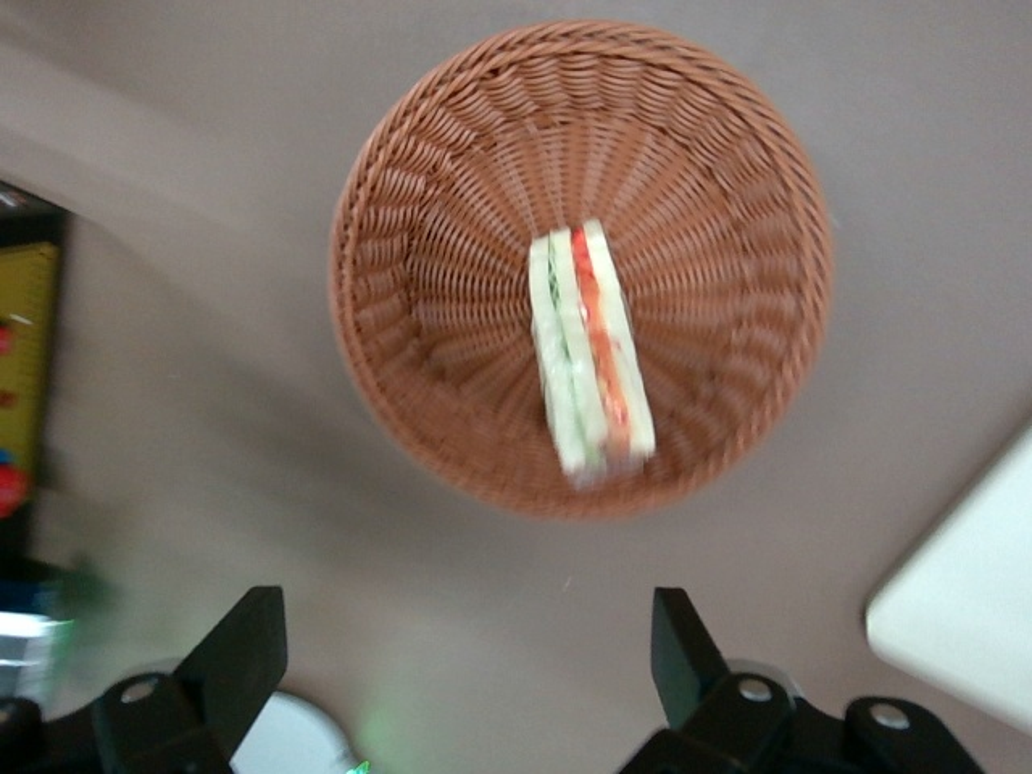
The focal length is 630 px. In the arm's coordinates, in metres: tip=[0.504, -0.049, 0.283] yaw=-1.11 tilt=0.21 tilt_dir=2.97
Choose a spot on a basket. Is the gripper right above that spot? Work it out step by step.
Basket: pixel (550, 128)
Spot straight below the gripper: (540, 376)
Gap right in the image: about -0.002 m
Gap up in the image: about 0.131 m
Image right, in the arm's axes = (cos(yaw), sin(yaw)) = (cos(-1.11), sin(-1.11)) = (0.445, -0.896)
Image up, in the arm's axes = (-sin(yaw), cos(yaw)) = (0.896, 0.445)
Move = gap right * image right + gap up * image up = -0.002 * (0.445, -0.896) + 0.131 * (0.896, 0.445) = (0.116, 0.060) m
Goal = tip + move = (0.504, -0.049) + (0.116, 0.060) = (0.620, 0.011) m
Length of the move = sqrt(0.116^2 + 0.060^2) = 0.131 m
Lined up (within 0.02 m)? 0.131 >= 0.02, so no
